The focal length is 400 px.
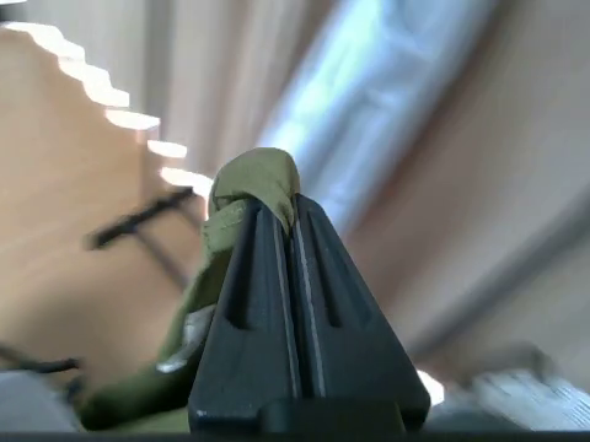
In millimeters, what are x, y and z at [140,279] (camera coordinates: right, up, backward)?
(-403, -153, -1003)

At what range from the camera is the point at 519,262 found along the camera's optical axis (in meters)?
0.667

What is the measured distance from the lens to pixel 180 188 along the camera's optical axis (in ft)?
3.983

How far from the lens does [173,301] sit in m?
0.992

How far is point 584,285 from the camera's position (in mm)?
617

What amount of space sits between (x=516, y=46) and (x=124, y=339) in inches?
36.64

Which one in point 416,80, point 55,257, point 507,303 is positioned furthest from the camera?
point 55,257

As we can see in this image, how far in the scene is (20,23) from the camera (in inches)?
59.31

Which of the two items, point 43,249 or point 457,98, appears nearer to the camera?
point 457,98

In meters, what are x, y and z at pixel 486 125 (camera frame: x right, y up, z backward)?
(0.280, 0.140, -0.614)

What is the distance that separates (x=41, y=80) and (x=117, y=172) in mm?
553

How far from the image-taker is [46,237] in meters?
1.006

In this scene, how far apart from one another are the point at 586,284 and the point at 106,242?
3.348ft

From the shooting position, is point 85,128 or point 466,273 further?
point 85,128

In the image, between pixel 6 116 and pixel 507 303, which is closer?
pixel 507 303

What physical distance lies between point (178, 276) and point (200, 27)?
0.614 metres

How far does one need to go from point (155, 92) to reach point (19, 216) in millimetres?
514

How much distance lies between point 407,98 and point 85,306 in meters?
0.910

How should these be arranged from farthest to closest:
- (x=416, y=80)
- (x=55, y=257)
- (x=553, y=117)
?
(x=55, y=257)
(x=553, y=117)
(x=416, y=80)

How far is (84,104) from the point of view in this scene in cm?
133.6

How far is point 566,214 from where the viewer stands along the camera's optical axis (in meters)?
0.588

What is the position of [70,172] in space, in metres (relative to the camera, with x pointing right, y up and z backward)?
(-0.686, 0.149, -1.152)

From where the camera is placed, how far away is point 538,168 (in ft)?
1.927
